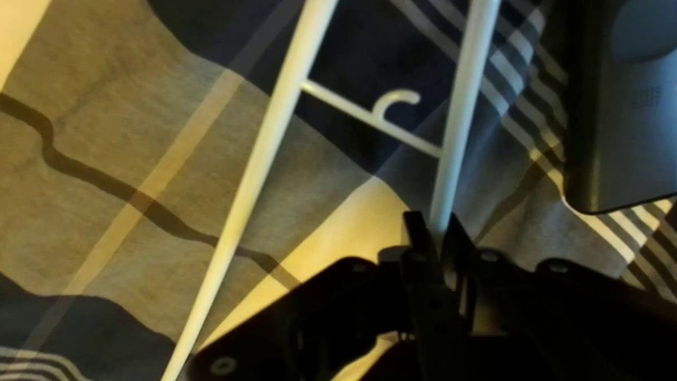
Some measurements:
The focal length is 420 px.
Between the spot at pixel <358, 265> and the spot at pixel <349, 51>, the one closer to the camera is the spot at pixel <358, 265>.
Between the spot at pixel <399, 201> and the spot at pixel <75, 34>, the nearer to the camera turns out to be the spot at pixel <75, 34>.
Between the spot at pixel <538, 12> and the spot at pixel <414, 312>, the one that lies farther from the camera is the spot at pixel <538, 12>.
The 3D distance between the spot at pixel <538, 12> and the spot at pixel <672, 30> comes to 56 mm.
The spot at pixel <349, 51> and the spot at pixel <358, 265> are 97 mm apart.
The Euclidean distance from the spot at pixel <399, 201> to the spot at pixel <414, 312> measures 119 mm.
